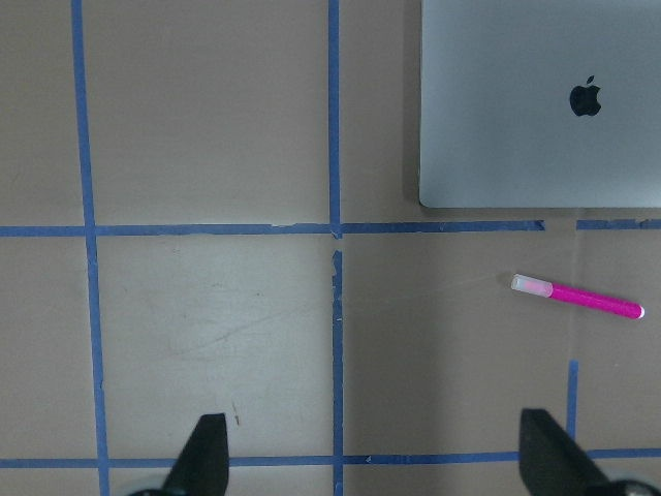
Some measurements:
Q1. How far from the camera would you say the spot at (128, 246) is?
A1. 46.8 centimetres

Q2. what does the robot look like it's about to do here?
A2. Pick up the pink marker

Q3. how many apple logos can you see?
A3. One

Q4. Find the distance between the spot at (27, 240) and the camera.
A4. 46.6 centimetres

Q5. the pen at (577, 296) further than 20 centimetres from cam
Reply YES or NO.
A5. YES

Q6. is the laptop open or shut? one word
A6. Shut

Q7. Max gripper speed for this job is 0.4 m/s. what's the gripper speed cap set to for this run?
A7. The gripper speed is capped at 0.4 m/s.

